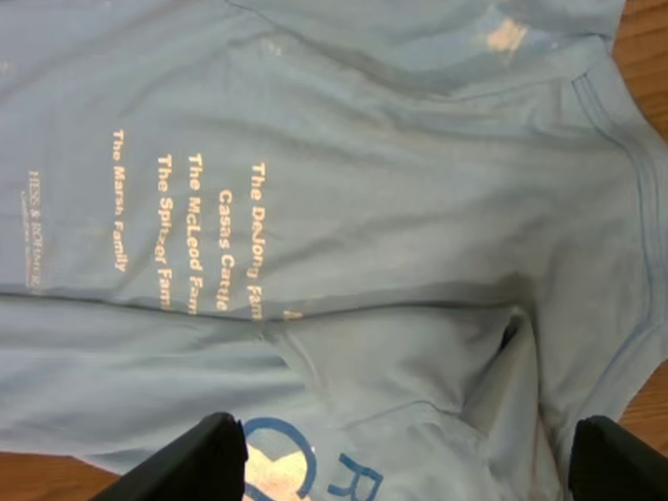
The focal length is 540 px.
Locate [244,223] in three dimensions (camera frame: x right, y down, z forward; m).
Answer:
(-0.052, -0.016, 0.331)

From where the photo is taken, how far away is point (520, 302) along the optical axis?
0.291 meters

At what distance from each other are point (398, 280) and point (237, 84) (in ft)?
0.477

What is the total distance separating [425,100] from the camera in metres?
0.287

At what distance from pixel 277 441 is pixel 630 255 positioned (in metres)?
0.240

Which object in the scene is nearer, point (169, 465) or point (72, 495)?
point (169, 465)

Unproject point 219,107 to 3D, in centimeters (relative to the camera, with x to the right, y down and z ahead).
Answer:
(-6.5, -8.3, 32.3)

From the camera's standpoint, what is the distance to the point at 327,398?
33.5 cm

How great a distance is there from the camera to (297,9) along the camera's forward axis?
0.299 m

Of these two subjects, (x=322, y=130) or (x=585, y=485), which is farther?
(x=322, y=130)

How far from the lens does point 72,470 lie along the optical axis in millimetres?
404

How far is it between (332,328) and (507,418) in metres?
0.114

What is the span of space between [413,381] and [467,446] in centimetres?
5.0

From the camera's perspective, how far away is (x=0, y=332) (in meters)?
0.395

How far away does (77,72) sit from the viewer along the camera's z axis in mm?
346

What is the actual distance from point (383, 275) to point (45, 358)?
0.240 metres

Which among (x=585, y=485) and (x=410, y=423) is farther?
(x=410, y=423)

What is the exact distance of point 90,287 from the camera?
14.62 inches

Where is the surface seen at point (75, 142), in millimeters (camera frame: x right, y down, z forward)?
(-157, -67, 355)

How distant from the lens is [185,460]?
77 millimetres

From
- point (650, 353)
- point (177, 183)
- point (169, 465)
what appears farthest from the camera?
point (177, 183)

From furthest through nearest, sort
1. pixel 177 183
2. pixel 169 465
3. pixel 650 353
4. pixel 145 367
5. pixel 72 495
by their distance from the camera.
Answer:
pixel 72 495
pixel 145 367
pixel 177 183
pixel 650 353
pixel 169 465

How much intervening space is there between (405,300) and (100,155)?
20.7 centimetres
